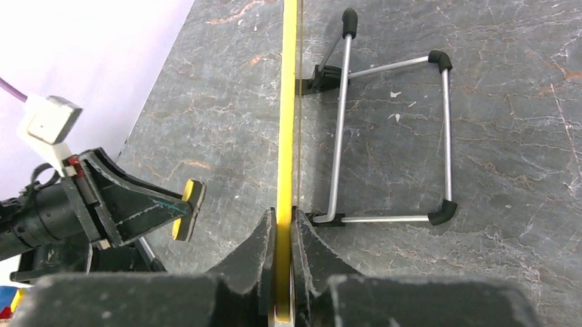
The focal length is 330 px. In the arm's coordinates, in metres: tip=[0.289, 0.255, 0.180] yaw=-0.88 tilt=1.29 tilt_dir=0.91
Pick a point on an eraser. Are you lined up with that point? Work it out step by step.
Eraser: at (194, 194)
Where the gripper would land if lowered vertically: (404, 250)
Gap right in the picture ≈ -0.208 m
Gap up in the picture ≈ 0.071 m
Picture right, in the arm's axes = (cos(yaw), sin(yaw)) = (cos(-0.88), sin(-0.88)) = (0.637, -0.771)
Picture up, in the arm's axes = (-sin(yaw), cos(yaw)) = (0.771, 0.637)
Move = gap right × picture right + gap up × picture up = -0.208 × (0.637, -0.771) + 0.071 × (0.771, 0.637) = (-0.078, 0.206) m
New position = tip + move = (0.289, 0.255) + (-0.078, 0.206) = (0.211, 0.461) m
Length of the move = √((-0.078)² + 0.206²) = 0.220 m
Lined up (within 0.02 m)? 0.220 ≥ 0.02, so no
